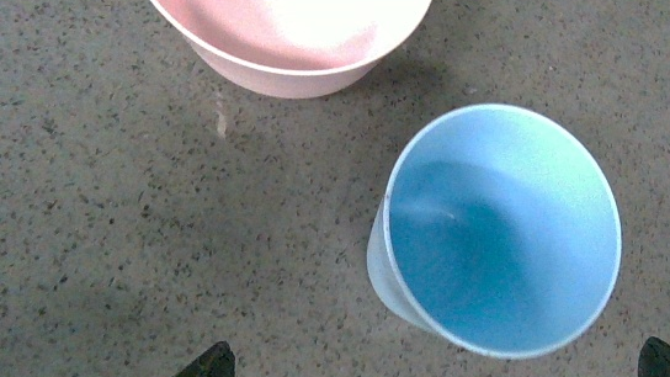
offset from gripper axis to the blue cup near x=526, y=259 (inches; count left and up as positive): [-1.7, -1.2]
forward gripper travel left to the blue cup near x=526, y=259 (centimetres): 8.4
